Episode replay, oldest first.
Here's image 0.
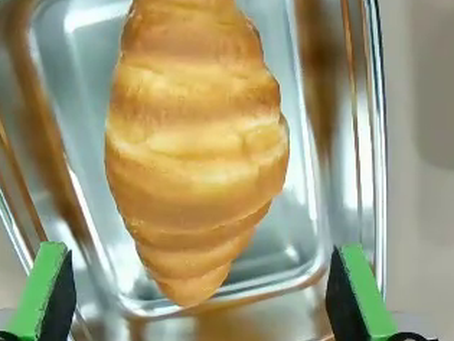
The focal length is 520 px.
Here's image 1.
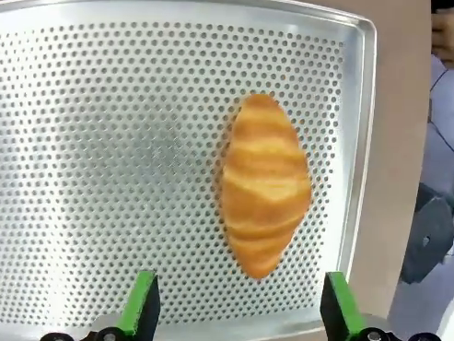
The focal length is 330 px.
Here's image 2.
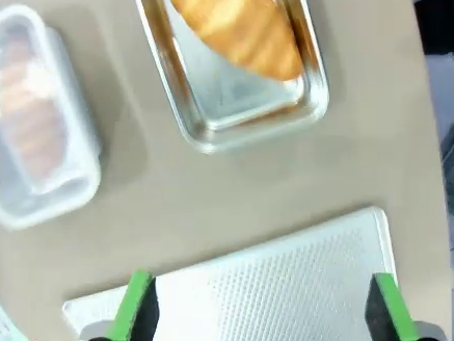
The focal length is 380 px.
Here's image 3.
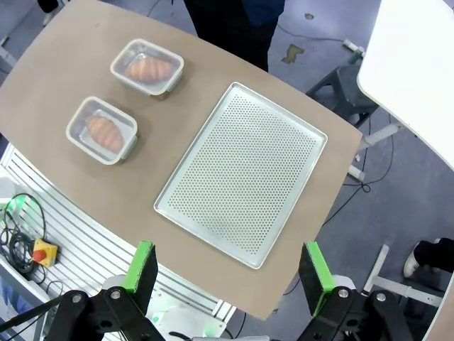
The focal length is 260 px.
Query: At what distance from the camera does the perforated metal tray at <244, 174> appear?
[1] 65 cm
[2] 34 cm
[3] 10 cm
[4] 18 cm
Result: [1] 65 cm
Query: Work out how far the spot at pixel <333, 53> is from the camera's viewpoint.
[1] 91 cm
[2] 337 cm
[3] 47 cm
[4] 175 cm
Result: [4] 175 cm
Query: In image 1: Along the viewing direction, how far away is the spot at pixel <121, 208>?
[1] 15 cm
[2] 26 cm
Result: [2] 26 cm
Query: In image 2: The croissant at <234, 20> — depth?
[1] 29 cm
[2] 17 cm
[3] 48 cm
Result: [1] 29 cm
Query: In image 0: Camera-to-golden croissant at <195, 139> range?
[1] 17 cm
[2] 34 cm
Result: [1] 17 cm
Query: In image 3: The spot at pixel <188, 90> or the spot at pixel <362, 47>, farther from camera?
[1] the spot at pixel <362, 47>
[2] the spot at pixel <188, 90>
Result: [1] the spot at pixel <362, 47>
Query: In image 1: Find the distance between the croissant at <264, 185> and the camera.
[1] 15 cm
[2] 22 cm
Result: [2] 22 cm
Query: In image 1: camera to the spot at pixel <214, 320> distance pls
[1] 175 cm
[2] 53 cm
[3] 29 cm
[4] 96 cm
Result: [3] 29 cm
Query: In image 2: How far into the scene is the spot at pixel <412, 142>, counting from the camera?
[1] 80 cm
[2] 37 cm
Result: [2] 37 cm
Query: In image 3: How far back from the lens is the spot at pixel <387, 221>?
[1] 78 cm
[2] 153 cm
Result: [2] 153 cm
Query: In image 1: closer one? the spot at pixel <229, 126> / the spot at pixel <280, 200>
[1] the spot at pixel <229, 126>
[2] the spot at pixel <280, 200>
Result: [2] the spot at pixel <280, 200>
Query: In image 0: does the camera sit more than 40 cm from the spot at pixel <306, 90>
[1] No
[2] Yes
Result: [1] No
